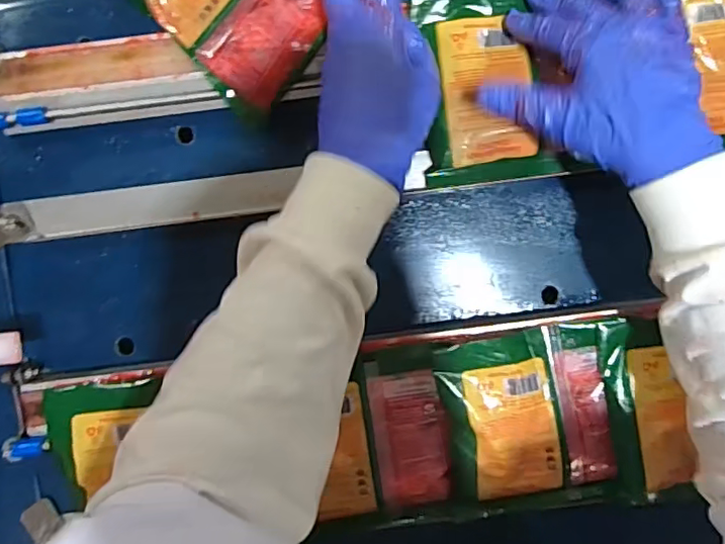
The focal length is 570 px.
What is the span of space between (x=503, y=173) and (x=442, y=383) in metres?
0.157

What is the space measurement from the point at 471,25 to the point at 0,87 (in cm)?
33.6

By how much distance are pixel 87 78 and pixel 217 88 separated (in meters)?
0.095

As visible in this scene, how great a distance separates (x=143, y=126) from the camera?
425 millimetres

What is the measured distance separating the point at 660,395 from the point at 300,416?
0.816 feet

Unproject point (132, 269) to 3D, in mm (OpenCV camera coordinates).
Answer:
(-174, -3, 441)

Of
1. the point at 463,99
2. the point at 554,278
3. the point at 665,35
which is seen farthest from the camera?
the point at 554,278

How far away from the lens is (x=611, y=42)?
316 mm

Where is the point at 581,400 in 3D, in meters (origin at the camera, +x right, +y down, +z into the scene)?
(0.157, 0.090, 0.410)

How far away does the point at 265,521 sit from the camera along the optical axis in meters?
0.292

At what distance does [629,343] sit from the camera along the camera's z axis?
399 millimetres

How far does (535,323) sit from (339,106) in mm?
210

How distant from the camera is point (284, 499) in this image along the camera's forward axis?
0.300 m

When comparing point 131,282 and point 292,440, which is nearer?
point 292,440

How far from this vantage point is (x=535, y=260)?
42.6 cm

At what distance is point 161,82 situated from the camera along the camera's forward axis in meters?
0.401

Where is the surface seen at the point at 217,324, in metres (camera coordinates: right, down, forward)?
(-0.077, 0.027, 0.313)

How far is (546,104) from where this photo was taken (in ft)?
1.104

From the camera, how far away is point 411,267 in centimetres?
43.6

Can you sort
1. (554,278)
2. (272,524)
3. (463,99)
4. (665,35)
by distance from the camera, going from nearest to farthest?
(272,524) < (665,35) < (463,99) < (554,278)

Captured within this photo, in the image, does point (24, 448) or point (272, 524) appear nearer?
point (272, 524)
